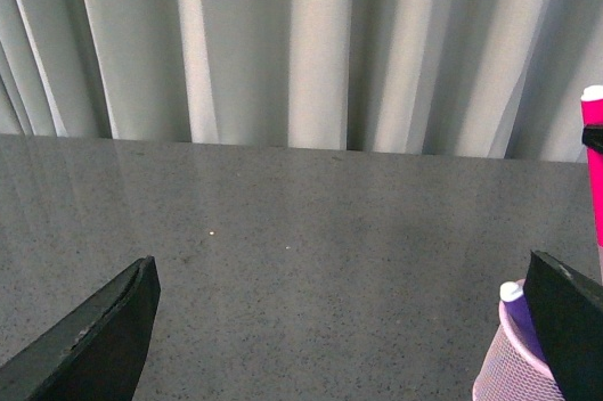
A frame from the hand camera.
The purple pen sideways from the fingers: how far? 13.0 centimetres to the right.
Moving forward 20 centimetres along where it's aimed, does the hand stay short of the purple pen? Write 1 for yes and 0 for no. 0
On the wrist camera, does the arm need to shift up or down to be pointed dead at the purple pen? Down.
